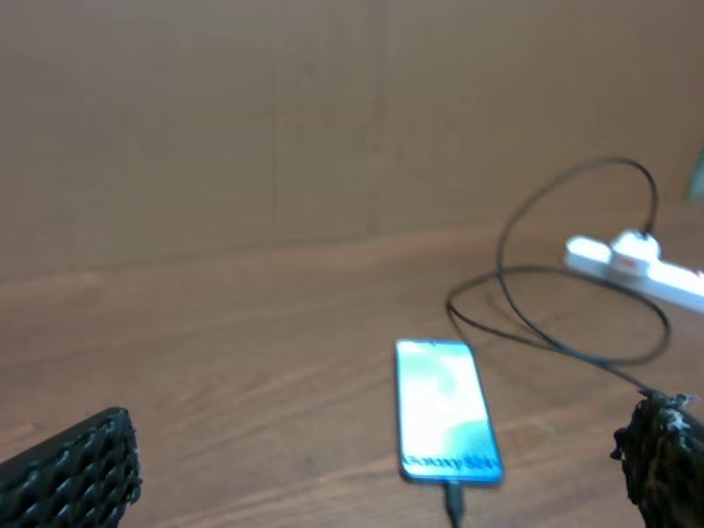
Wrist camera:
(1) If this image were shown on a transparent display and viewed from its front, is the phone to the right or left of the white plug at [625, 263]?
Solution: left
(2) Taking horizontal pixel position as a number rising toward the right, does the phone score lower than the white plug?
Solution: yes
